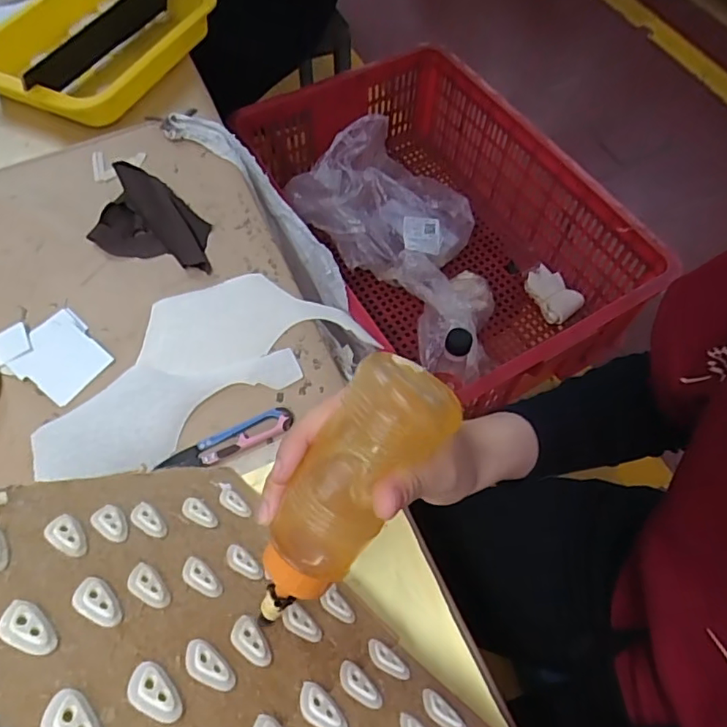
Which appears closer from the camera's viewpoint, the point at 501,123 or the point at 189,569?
the point at 189,569

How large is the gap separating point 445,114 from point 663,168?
889mm

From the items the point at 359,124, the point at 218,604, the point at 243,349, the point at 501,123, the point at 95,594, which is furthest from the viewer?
the point at 501,123

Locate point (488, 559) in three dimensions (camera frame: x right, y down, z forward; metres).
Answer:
(0.117, 0.184, 0.516)

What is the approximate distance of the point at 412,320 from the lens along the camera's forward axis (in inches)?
35.39

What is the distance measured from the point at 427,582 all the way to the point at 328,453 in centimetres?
16.0

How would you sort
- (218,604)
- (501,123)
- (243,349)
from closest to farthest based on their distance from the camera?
(218,604)
(243,349)
(501,123)

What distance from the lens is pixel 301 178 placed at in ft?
2.76

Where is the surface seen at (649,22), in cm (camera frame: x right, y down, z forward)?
(92.5, -110.6, 178.1)

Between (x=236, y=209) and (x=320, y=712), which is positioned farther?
(x=236, y=209)

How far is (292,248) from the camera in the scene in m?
0.64

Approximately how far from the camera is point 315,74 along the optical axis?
1118 mm

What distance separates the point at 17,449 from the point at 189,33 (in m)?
0.50

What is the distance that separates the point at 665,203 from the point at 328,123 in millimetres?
1059

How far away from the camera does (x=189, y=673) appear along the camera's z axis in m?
0.22

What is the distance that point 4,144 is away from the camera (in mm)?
578

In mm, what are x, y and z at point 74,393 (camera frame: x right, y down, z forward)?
(-214, 23, 407)

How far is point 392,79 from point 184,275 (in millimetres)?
712

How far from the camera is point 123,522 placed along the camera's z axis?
0.28 m

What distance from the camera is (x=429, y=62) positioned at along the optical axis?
3.241ft

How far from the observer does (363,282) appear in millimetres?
928

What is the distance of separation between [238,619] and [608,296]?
0.77 metres

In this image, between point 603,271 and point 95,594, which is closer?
point 95,594
